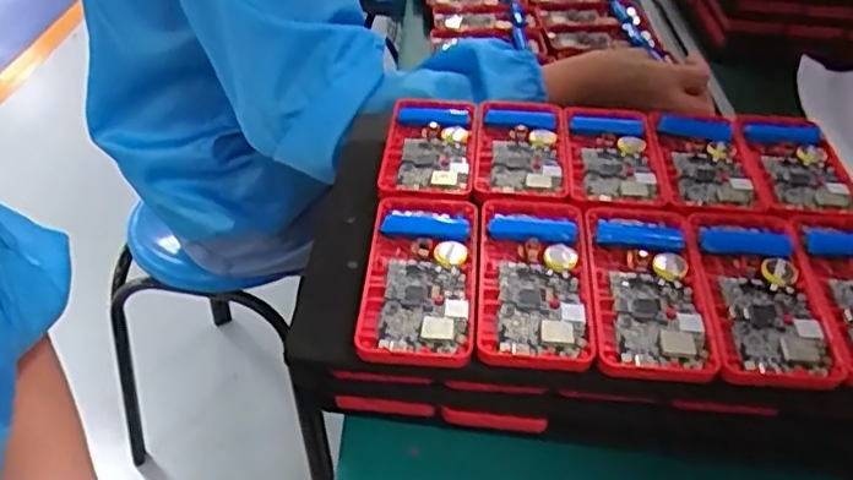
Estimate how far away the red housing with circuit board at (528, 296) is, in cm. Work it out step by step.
Endpoints: (535, 202), (535, 368)
Actual span ≈ 9.6 cm
Span in the image = 368 − 202 = 166 px
Focal length ≈ 730 px
Depth = focal length × actual span / span in the image = 730 × 9.6 / 166 = 42.2 cm
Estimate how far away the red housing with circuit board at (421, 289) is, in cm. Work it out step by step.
Endpoints: (416, 198), (416, 366)
Actual span ≈ 9.6 cm
Span in the image = 366 − 198 = 168 px
Depth = focal length × actual span / span in the image = 730 × 9.6 / 168 = 41.7 cm
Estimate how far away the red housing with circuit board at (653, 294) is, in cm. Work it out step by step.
Endpoints: (652, 210), (652, 380)
Actual span ≈ 9.6 cm
Span in the image = 380 − 210 = 170 px
Depth = focal length × actual span / span in the image = 730 × 9.6 / 170 = 41.2 cm
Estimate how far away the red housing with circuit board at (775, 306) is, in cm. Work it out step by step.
Endpoints: (751, 214), (787, 387)
Actual span ≈ 10.0 cm
Span in the image = √((787 − 751)² + (387 − 214)²) = 177 px
Depth = focal length × actual span / span in the image = 730 × 10.0 / 177 = 41.2 cm
